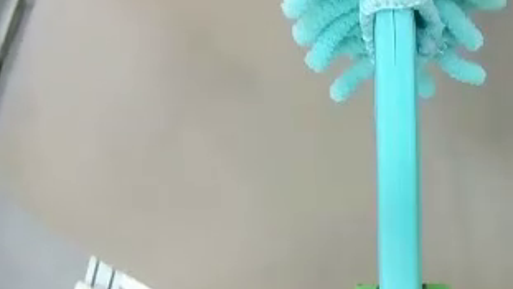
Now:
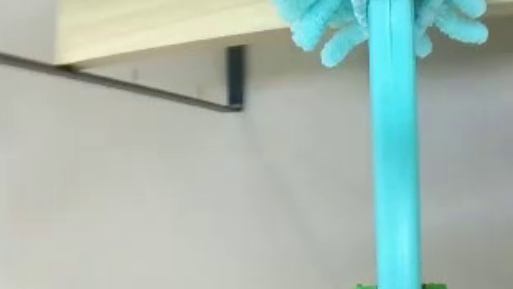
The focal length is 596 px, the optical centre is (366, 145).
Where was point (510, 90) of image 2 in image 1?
out of view
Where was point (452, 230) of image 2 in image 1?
out of view
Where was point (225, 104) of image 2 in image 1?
out of view
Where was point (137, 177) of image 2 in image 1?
out of view
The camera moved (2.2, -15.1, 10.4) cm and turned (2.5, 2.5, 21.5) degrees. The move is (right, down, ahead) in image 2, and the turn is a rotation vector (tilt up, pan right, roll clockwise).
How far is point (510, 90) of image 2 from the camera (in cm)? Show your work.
In image 1: out of view, so can't triangulate
Depth by eye: about 34.2 cm
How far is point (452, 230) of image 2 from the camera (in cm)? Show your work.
In image 1: out of view, so can't triangulate
Depth by eye: about 34.8 cm
